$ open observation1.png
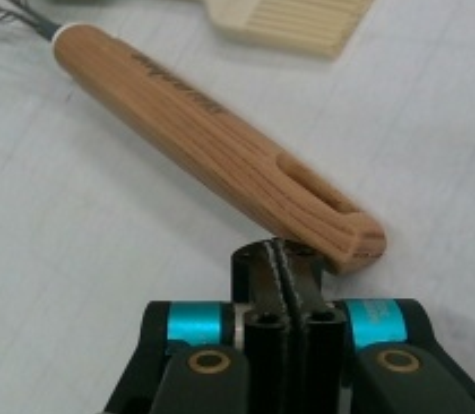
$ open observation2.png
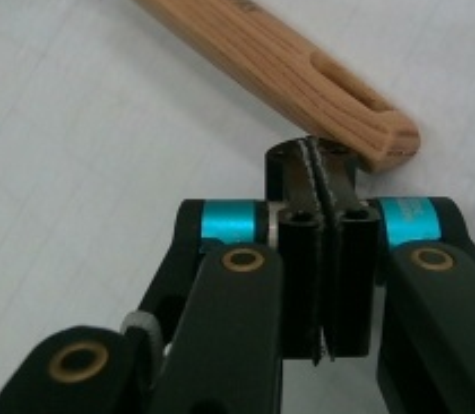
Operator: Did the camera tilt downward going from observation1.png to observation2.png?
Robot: Yes
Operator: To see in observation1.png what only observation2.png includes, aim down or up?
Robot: Down
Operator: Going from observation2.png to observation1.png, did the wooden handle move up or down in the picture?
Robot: Down
